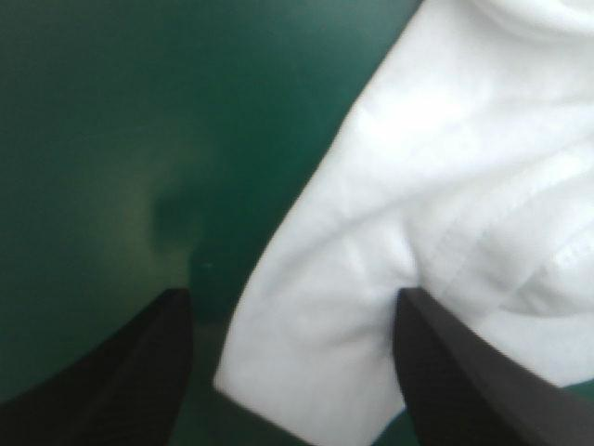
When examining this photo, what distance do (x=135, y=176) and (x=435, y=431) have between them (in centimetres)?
9.9

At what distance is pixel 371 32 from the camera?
11.7cm

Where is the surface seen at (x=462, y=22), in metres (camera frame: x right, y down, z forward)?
(0.042, -0.044, 0.114)

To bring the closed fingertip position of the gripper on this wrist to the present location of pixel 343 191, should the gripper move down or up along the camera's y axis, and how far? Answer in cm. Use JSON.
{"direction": "up", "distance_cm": 3.4}

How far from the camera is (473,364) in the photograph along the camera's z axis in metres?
0.081

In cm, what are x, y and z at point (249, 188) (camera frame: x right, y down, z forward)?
(-1.2, -0.3, 12.9)

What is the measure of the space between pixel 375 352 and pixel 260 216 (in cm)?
5.0

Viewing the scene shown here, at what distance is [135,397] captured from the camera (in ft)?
0.267

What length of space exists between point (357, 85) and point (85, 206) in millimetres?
86

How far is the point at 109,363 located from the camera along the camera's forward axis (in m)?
0.081

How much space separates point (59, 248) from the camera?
140 millimetres

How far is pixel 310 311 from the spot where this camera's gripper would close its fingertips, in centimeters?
0.5

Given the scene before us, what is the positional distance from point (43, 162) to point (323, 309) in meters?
0.090

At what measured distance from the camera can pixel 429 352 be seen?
3.75 inches

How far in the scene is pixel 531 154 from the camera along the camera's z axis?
0.115 metres

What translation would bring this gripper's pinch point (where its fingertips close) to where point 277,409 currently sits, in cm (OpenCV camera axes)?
(-0.6, 2.6, 0.8)

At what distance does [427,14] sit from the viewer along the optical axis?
0.373 ft

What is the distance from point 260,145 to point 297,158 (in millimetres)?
11

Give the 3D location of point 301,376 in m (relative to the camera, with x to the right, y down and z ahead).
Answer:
(0.002, 0.049, 0.127)

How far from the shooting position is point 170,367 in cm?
10.0

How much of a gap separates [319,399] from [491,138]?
0.083 meters

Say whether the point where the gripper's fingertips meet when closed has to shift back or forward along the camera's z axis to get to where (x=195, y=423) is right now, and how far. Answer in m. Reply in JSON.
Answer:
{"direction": "forward", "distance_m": 0.034}
